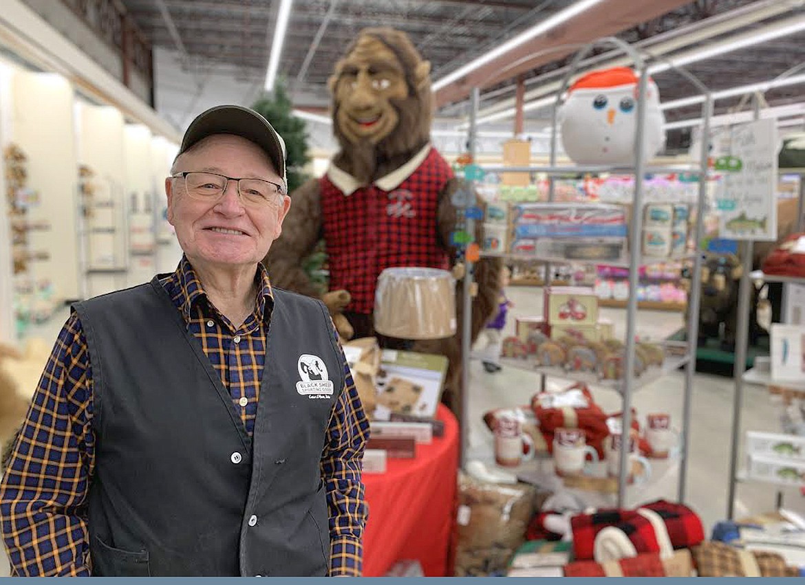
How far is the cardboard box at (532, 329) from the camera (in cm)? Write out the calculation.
Endpoints: (515, 329), (549, 329)
Physical span ≈ 15.1 cm
Span in pixels = 549 - 515 = 34 px
Focal length ≈ 620 px
Depth = focal length · physical span / span in pixels = 620 · 15.1 / 34 = 275.4 cm
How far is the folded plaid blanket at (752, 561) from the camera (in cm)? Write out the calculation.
Endpoints: (695, 566), (798, 567)
Physical span ≈ 28.9 cm
Span in pixels = √((798 - 695)² + (567 - 566)²) = 103 px
Depth = focal length · physical span / span in pixels = 620 · 28.9 / 103 = 174.0 cm
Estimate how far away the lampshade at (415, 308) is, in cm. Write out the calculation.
Endpoints: (374, 304), (455, 304)
Physical span ≈ 25.9 cm
Span in pixels = 455 - 374 = 81 px
Depth = focal length · physical span / span in pixels = 620 · 25.9 / 81 = 198.2 cm
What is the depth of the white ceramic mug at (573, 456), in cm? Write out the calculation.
Endpoints: (553, 458), (598, 458)
Physical span ≈ 18.5 cm
Span in pixels = 598 - 553 = 45 px
Depth = focal length · physical span / span in pixels = 620 · 18.5 / 45 = 254.9 cm
